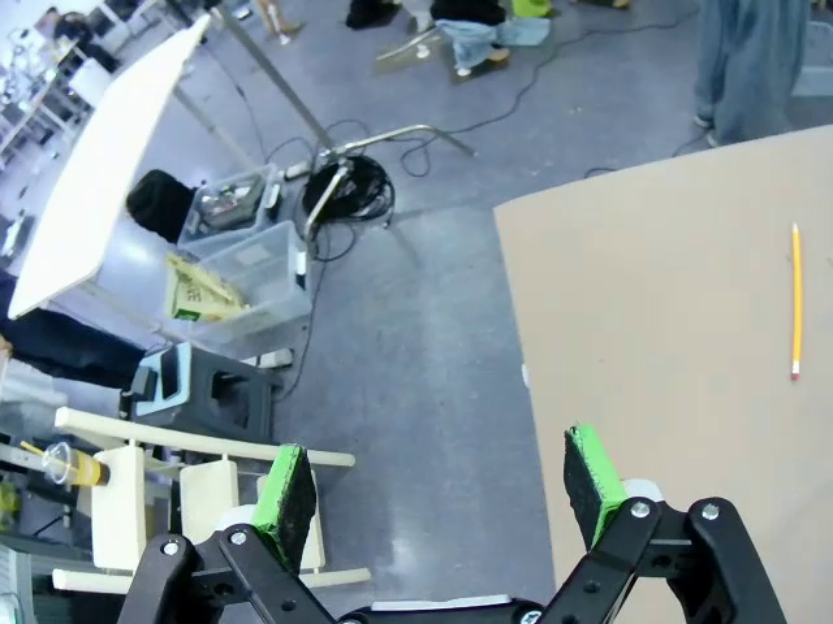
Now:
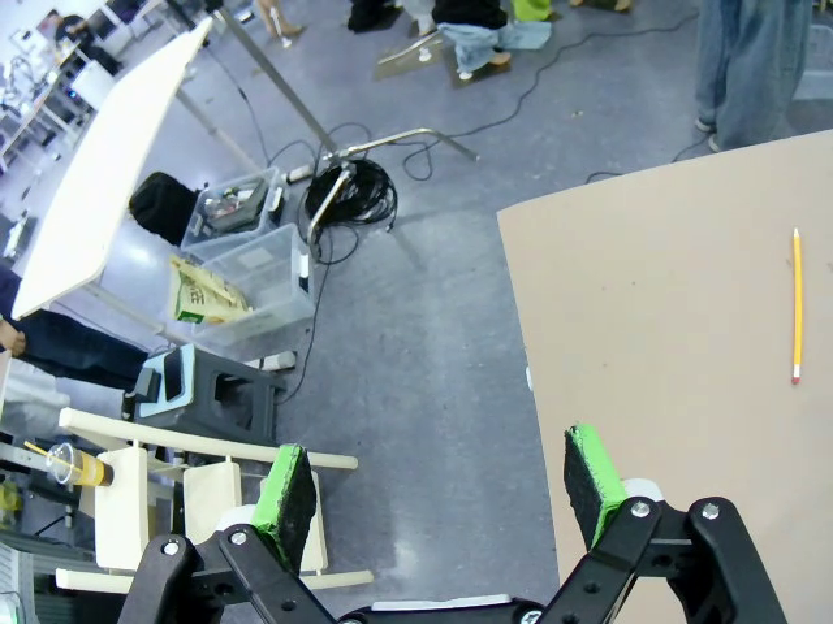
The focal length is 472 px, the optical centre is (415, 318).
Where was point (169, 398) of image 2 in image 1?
[166, 396]
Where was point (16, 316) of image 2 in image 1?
[12, 315]
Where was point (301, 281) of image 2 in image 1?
[298, 278]
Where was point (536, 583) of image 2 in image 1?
[535, 581]
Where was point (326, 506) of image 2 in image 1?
[323, 503]
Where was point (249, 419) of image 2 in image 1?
[246, 417]
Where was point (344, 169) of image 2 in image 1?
[341, 166]
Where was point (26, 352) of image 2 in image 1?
[21, 352]
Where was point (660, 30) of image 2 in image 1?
[658, 26]
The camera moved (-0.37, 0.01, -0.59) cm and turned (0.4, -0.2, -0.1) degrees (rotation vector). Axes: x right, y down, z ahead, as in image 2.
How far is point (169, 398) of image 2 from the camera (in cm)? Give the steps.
Match in image 1: (166, 396)
Lens distortion: too large to triangulate
Depth ≈ 128.1 cm
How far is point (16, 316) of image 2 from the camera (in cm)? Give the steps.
Match in image 1: (12, 315)
Lens distortion: too large to triangulate
Depth ≈ 112.5 cm
